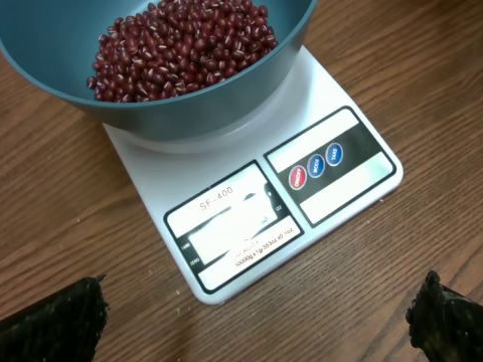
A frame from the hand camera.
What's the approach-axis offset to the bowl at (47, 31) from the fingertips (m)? 0.135
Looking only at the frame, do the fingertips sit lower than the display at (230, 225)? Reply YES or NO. YES.
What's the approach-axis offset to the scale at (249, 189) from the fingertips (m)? 0.111
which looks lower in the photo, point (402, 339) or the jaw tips Point (402, 339).
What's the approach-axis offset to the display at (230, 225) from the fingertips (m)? 0.096
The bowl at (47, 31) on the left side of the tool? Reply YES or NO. YES.
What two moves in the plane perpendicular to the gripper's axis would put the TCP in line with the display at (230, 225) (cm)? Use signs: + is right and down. [-2.0, 3.9]
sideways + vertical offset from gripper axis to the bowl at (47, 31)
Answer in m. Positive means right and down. [-0.125, -0.068]
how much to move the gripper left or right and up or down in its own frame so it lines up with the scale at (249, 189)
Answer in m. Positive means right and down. [-0.009, 0.022]
